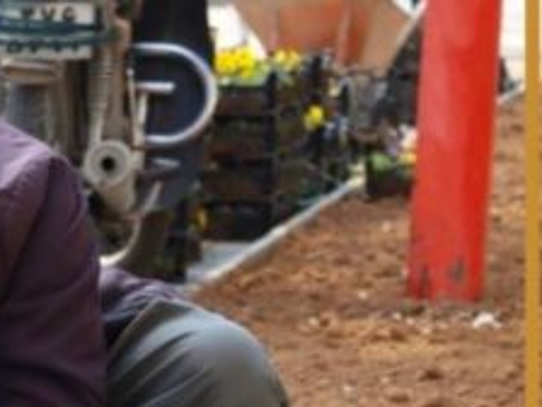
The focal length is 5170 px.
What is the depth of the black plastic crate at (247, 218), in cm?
2088.2
